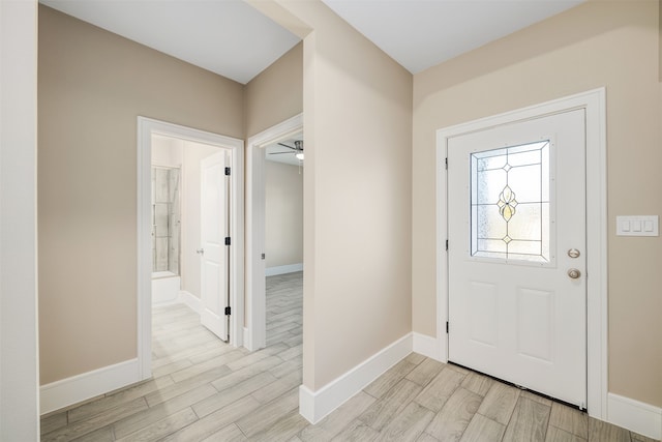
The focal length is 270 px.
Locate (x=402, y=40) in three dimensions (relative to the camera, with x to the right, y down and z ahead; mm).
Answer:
(576, -1442, 2191)

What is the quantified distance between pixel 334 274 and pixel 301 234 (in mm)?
5463

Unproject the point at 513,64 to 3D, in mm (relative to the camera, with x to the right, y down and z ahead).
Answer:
(1394, -1192, 2088)

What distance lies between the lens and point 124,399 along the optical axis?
1997 millimetres

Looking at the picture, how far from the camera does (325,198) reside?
6.03 ft

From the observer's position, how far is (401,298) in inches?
101

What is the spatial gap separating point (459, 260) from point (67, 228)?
3.03 metres

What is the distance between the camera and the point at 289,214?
7012mm

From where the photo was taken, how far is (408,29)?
2066 mm

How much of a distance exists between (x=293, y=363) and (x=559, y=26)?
332cm

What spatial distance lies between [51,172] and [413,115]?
292cm

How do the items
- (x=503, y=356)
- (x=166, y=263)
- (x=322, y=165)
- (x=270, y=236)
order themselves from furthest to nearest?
(x=270, y=236), (x=166, y=263), (x=503, y=356), (x=322, y=165)

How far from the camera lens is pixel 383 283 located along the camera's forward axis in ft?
7.70

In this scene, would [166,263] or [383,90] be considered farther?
[166,263]

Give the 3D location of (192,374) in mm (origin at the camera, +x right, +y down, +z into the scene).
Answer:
(-1169, 1296, 2314)

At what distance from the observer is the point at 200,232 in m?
3.69

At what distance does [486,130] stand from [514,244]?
933mm

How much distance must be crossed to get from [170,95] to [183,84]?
0.19m

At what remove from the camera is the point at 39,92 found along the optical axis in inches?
71.7

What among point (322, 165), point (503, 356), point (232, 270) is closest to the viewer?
point (322, 165)

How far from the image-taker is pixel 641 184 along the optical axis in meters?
1.63

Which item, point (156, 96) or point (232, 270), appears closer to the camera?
point (156, 96)
